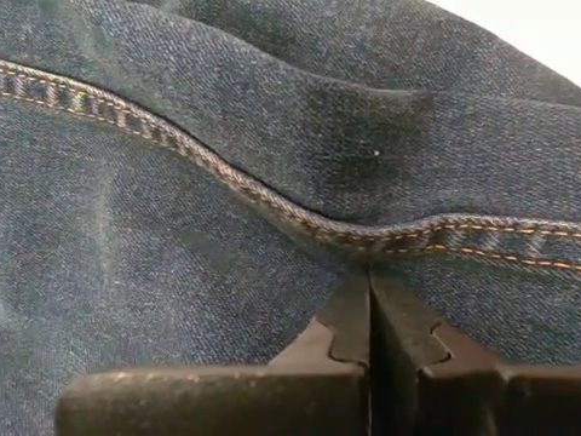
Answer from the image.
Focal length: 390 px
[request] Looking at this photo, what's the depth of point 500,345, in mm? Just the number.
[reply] 93
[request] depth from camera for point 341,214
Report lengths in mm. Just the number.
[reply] 109
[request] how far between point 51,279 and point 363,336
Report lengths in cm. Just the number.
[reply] 12.4
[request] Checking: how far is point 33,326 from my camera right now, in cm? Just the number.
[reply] 14.6
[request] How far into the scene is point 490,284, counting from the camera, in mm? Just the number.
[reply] 95
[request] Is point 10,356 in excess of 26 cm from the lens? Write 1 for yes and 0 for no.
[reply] 0
